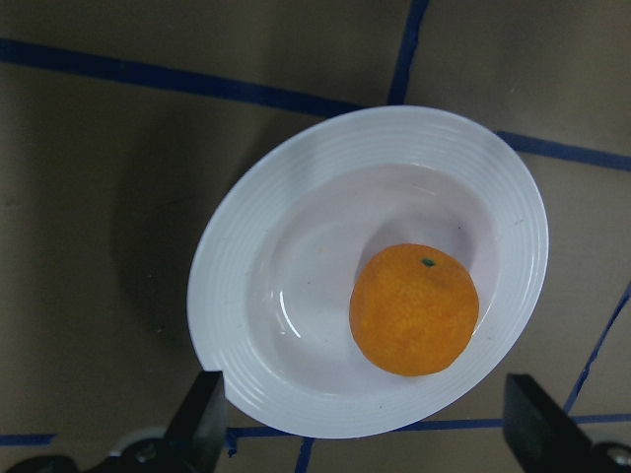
**Would the orange make it through a 100 millimetres-wide passage? Reply YES or NO.**
YES

**distance camera the orange
Answer in millimeters. Number only.**
244

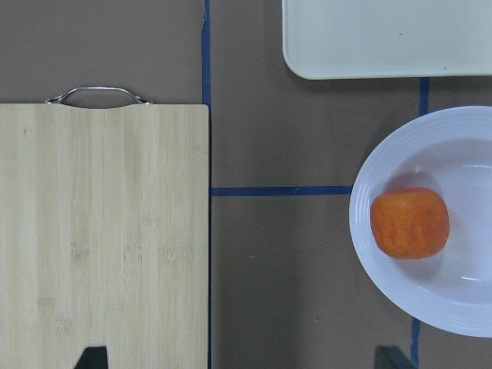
**distance camera the orange
Answer in millimeters. Number only.**
447

